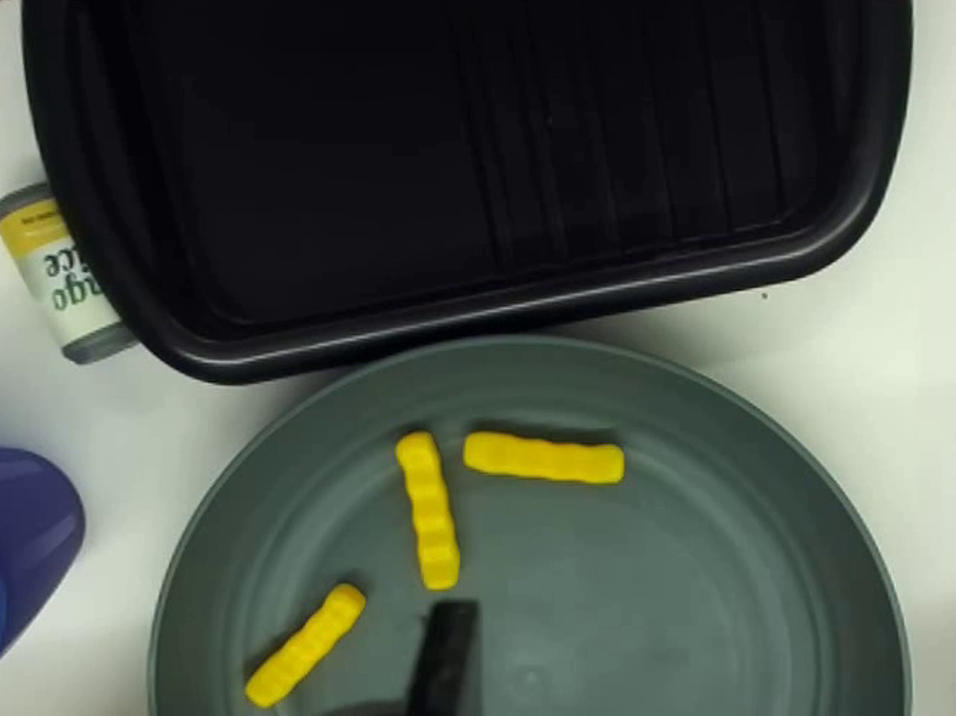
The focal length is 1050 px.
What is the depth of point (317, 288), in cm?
34.2
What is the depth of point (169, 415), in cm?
36.4
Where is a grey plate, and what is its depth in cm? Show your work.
Position in the image: (695, 630)
Endpoints: (198, 507), (909, 667)
Apparent size = sqrt((909 - 198)**2 + (667 - 507)**2) = 729 px
Actual size ~ 23.3 cm
Depth = focal length * actual size / apparent size = 1050 * 23.3 / 729 = 33.6 cm
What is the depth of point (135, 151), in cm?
32.3
